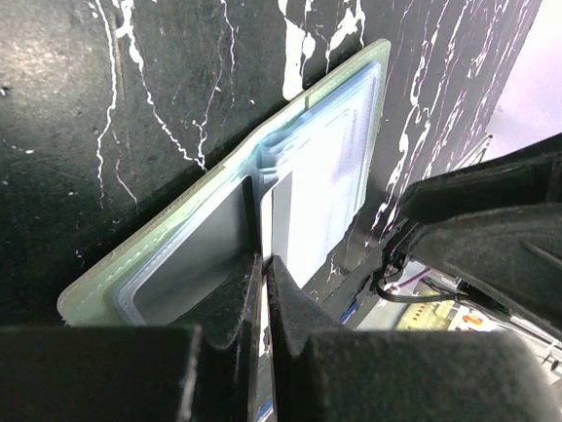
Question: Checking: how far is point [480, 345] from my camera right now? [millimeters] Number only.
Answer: 34

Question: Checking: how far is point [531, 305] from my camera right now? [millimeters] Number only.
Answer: 139

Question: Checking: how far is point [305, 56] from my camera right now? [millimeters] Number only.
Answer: 132

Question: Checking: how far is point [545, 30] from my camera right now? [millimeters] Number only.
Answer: 526

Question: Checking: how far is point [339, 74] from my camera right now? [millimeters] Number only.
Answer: 147

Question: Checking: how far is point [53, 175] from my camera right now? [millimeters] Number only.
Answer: 78

